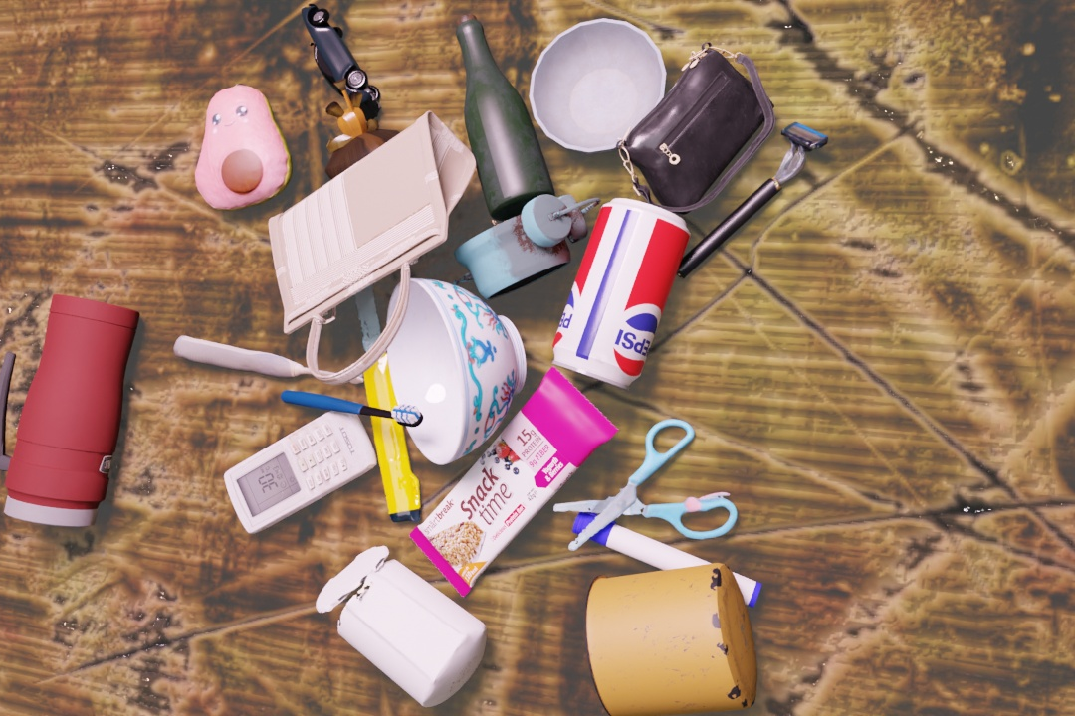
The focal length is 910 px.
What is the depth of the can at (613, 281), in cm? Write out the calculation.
Opposite edges: (651, 204), (590, 377)
Physical size across the line of sight ≈ 13.9 cm
Apparent size = √((651 − 590)² + (377 − 204)²) = 183 px
Depth = focal length × physical size / apparent size = 910 × 13.9 / 183 = 69.1 cm
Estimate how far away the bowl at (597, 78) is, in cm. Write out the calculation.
Opposite edges: (530, 85), (665, 85)
Physical size across the line of sight ≈ 10.8 cm
Apparent size = 665 − 530 = 135 px
Depth = focal length × physical size / apparent size = 910 × 10.8 / 135 = 72.8 cm
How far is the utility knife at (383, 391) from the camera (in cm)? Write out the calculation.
Opposite edges: (362, 292), (408, 521)
Physical size across the line of sight ≈ 19.8 cm
Apparent size = √((408 − 362)² + (521 − 292)²) = 234 px
Depth = focal length × physical size / apparent size = 910 × 19.8 / 234 = 77.0 cm
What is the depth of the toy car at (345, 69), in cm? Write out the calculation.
Opposite edges: (305, 7), (373, 120)
Physical size across the line of sight ≈ 11.5 cm
Apparent size = √((373 − 305)² + (120 − 7)²) = 132 px
Depth = focal length × physical size / apparent size = 910 × 11.5 / 132 = 79.3 cm
